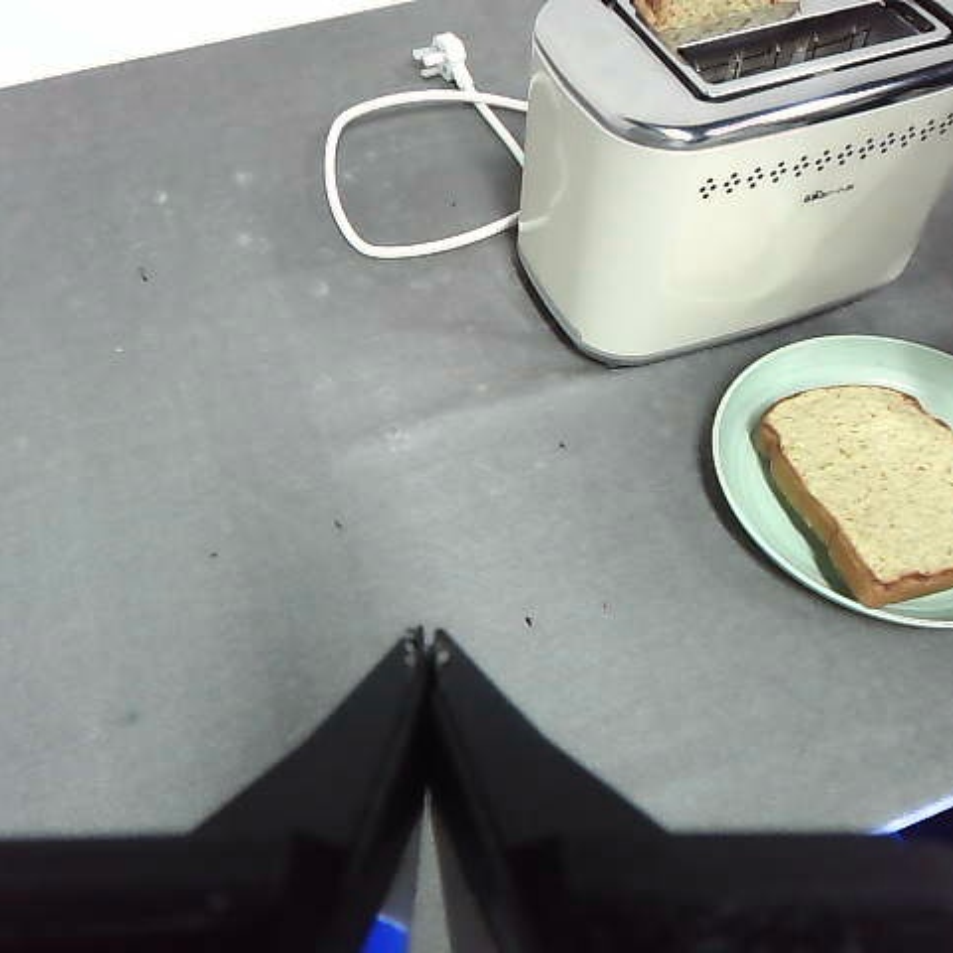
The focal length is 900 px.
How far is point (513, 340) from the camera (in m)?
0.60
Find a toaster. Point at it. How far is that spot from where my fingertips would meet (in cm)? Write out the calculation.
Where the fingertips would meet: at (425, 658), depth ≈ 13.3 cm
Toaster: at (749, 179), depth ≈ 46.2 cm
Forward = object depth - fingertip depth = 46.2 - 13.3 = 32.9 cm
Right of the fingertips ≈ 16.5 cm
Down from the fingertips ≈ -17.9 cm
Distance = √(forward² + right² + down²) = √(32.9² + 16.5² + (-17.9)²) = 40.9 cm
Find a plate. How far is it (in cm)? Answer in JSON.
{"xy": [749, 408], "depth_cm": 54.3}
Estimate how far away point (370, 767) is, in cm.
9.0
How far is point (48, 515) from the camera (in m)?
0.54
